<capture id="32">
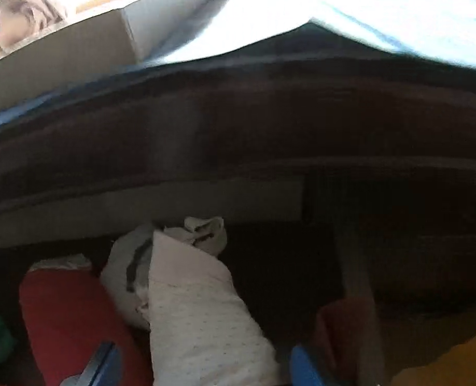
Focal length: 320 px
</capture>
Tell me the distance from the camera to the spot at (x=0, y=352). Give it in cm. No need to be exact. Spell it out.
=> eighteen centimetres
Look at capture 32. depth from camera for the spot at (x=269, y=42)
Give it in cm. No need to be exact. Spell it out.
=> ten centimetres
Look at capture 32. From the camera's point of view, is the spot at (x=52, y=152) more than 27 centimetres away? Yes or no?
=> no
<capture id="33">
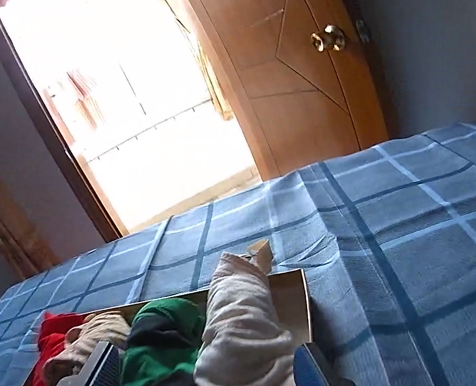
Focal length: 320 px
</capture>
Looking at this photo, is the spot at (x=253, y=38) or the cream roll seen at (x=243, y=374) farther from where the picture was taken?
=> the spot at (x=253, y=38)
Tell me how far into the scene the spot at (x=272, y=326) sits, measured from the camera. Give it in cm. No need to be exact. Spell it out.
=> nineteen centimetres
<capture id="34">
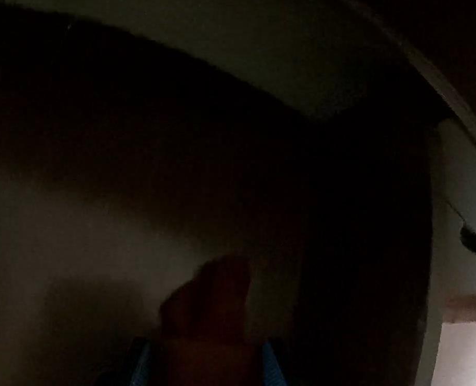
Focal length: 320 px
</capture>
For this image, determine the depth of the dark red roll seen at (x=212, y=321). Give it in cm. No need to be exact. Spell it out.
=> twelve centimetres
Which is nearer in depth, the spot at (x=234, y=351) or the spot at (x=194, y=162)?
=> the spot at (x=234, y=351)
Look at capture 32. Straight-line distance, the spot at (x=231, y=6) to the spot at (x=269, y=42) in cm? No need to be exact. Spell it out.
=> fourteen centimetres
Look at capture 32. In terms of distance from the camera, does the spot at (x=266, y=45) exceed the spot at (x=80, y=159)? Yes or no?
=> no
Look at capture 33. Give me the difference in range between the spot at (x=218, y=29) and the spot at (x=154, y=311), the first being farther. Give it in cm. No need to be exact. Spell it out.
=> eighty-six centimetres
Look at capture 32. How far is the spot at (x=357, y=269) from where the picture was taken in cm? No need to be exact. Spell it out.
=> fourteen centimetres
